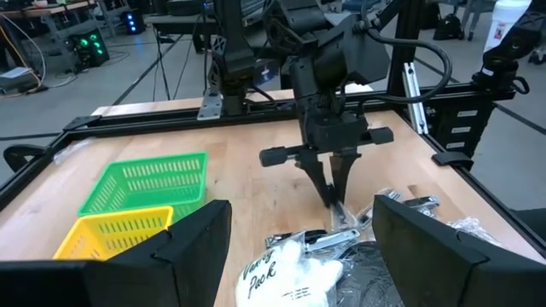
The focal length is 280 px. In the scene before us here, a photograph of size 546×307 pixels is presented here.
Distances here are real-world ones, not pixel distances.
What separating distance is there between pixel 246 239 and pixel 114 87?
361.1 cm

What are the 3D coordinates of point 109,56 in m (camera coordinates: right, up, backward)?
(-2.669, 1.606, -4.414)

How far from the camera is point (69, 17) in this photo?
3.990 m

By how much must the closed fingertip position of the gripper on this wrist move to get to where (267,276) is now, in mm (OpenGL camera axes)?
(-17, -90, -140)

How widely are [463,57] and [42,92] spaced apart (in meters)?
5.108

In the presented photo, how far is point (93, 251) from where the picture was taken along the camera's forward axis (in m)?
0.326

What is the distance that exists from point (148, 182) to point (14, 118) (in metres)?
3.354

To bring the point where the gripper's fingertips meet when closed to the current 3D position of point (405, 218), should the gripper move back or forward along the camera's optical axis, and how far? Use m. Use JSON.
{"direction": "back", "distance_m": 0.027}

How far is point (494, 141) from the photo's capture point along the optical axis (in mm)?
1887

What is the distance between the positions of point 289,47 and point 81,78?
4.246m

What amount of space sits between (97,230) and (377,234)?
13.59 inches

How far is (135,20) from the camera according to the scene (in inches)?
206.34

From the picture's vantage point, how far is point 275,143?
0.537 metres

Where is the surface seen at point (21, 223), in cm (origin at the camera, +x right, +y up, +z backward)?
(-37.3, -9.8, -40.3)

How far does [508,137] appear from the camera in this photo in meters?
1.905

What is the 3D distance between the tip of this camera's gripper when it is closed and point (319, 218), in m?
0.279

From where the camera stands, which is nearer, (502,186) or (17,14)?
(502,186)

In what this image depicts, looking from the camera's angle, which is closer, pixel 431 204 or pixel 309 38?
pixel 309 38

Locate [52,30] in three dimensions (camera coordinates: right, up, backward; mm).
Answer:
(-2909, 1646, -3572)

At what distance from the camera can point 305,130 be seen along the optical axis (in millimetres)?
349

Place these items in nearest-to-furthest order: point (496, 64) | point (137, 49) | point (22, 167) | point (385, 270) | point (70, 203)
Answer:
point (385, 270), point (70, 203), point (22, 167), point (496, 64), point (137, 49)

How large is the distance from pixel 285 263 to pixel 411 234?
0.199 m

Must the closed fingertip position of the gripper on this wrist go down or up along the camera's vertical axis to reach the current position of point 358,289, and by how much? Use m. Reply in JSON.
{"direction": "down", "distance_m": 0.115}

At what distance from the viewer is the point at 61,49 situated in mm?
3670

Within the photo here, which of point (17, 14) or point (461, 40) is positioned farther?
point (461, 40)

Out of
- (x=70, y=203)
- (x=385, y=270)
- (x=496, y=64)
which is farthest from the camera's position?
(x=496, y=64)

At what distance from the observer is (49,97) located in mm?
3132
